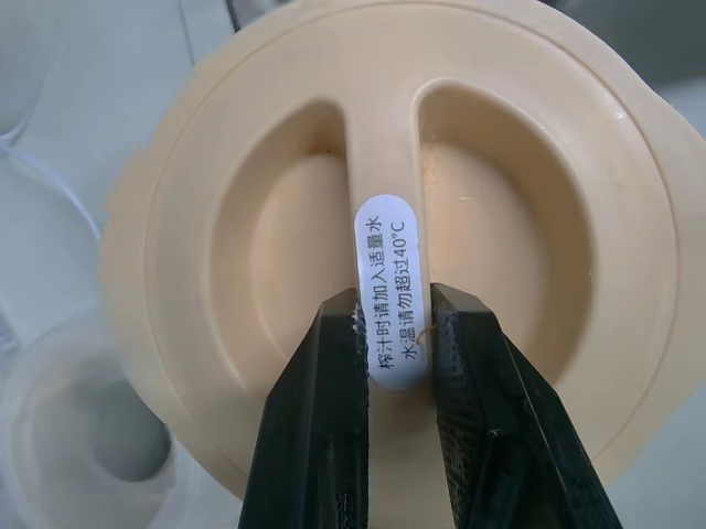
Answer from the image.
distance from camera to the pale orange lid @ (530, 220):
4.2 inches
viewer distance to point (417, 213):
3.6 inches
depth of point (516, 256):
4.2 inches
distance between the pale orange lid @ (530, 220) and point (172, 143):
3.6 inches
